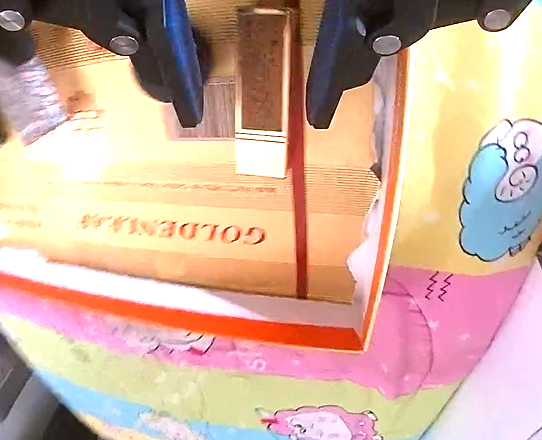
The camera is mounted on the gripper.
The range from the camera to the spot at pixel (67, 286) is 22 cm.
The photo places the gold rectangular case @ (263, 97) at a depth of 12 cm.
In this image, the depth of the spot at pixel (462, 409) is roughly 25 cm.
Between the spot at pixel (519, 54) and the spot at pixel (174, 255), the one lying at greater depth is the spot at pixel (174, 255).
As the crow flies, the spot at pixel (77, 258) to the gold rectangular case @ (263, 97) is 18 cm.
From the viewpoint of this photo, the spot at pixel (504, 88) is 12 cm away.
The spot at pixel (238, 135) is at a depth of 13 cm.
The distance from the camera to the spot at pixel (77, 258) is 23 cm.
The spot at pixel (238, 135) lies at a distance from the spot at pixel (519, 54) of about 11 cm.
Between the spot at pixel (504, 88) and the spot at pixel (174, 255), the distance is 18 cm.
